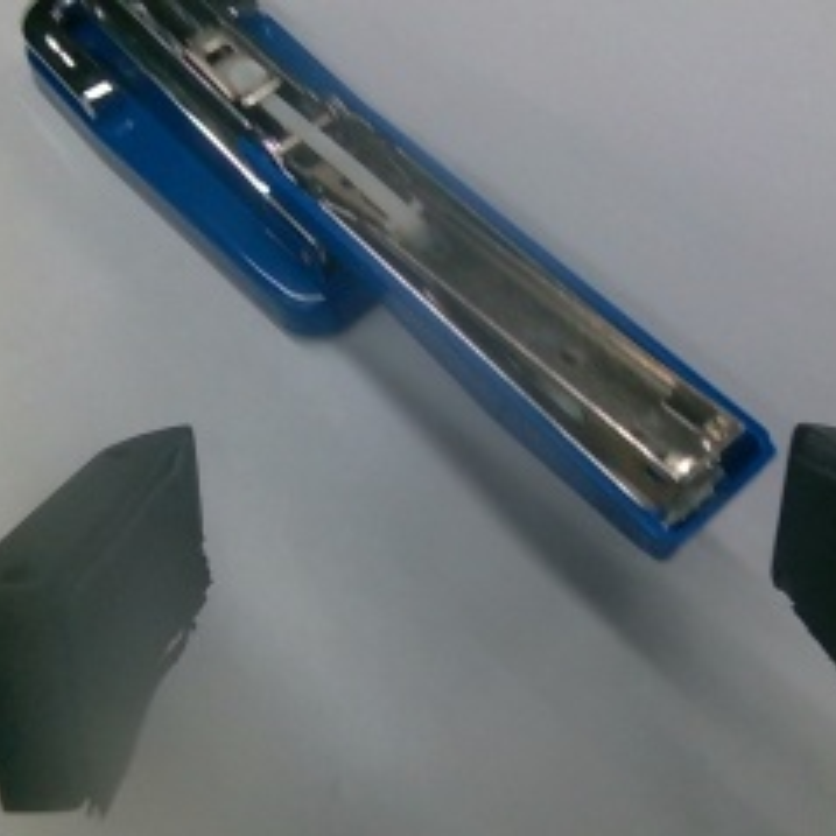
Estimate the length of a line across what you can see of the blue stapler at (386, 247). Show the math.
Real size ~ 4.3 cm
Endpoints: (314, 335), (446, 176)
Size in pixels = sqrt((446 - 314)**2 + (335 - 176)**2) = 207 px
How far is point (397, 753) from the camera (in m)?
0.129
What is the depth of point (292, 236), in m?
0.158
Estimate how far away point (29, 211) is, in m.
0.189
